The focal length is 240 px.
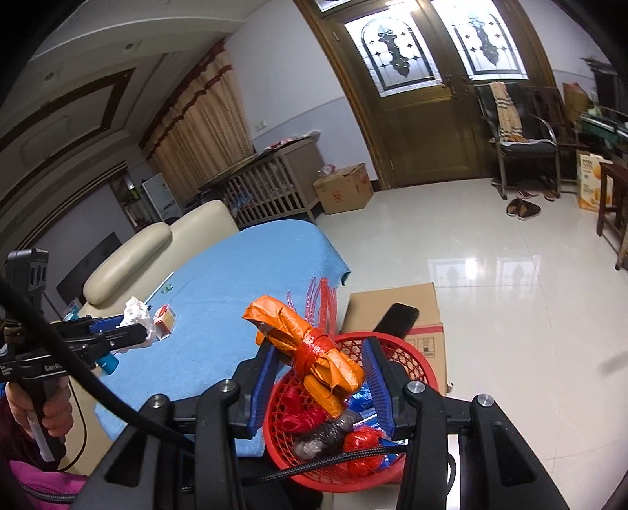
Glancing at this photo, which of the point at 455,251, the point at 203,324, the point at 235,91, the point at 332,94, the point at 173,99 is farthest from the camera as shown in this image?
the point at 173,99

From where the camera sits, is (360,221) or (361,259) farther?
(360,221)

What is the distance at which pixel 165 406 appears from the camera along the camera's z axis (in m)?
0.06

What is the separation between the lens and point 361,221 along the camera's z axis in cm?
207.5

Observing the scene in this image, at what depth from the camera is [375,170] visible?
7.843ft

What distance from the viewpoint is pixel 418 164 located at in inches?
85.14

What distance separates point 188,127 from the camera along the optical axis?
2.79 metres

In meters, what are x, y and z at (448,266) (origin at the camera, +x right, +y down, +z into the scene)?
(0.725, -0.056, 1.201)

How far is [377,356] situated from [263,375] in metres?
0.05

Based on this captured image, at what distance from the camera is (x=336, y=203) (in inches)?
93.25

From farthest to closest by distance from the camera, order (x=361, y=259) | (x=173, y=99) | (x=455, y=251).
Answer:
(x=173, y=99)
(x=361, y=259)
(x=455, y=251)

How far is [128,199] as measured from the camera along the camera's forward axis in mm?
3343

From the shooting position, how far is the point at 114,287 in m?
0.75

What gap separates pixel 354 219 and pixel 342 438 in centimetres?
205.5

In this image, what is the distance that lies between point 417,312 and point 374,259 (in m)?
1.07

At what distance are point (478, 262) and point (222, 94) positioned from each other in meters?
3.28

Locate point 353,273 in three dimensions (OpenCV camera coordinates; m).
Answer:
(0.228, -0.019, 1.512)

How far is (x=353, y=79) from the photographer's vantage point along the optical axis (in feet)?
5.93

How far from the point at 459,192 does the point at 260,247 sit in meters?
1.93

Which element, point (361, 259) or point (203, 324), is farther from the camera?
point (361, 259)

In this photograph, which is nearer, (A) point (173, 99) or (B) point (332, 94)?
(B) point (332, 94)

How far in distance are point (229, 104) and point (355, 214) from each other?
7.150ft

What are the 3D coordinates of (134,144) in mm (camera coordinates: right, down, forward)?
(-3672, -2662, 3273)
